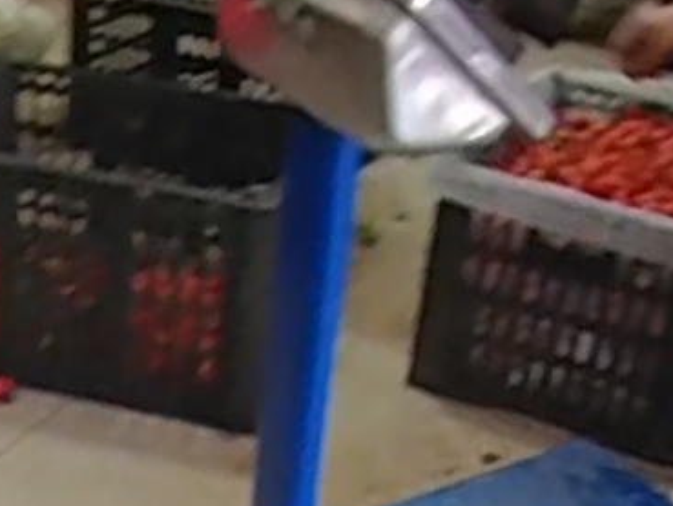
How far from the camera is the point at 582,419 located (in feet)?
5.189

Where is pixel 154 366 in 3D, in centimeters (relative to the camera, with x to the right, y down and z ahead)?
(-20.0, 12.4, 147.8)

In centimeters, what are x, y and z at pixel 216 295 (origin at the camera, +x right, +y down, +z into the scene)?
(-13.6, 4.7, 152.2)

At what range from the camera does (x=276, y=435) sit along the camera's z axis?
3.143 ft

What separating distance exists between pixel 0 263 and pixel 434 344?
0.504 m

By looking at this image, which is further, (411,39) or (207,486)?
(207,486)

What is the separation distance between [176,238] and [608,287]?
49.3 centimetres

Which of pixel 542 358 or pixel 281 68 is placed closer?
pixel 281 68

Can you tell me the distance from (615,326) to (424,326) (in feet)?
0.742

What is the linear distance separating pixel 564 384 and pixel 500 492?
0.302 metres

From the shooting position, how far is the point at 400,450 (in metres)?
1.507

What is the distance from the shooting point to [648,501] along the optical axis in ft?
4.243

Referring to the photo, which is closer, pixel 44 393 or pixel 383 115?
pixel 383 115

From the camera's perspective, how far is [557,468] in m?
1.335

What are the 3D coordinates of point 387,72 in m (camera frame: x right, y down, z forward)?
(0.027, -0.097, 0.727)

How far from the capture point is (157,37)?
2.092 meters

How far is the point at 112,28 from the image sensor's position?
211.0 centimetres

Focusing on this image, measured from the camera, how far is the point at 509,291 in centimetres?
152.2

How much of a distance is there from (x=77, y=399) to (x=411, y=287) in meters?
0.558

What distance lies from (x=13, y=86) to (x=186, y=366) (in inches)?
18.49

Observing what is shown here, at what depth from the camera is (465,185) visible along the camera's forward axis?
4.859ft

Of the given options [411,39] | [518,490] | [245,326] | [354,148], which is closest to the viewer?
[411,39]

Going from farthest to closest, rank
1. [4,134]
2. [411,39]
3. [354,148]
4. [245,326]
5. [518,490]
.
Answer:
[4,134] → [245,326] → [518,490] → [354,148] → [411,39]
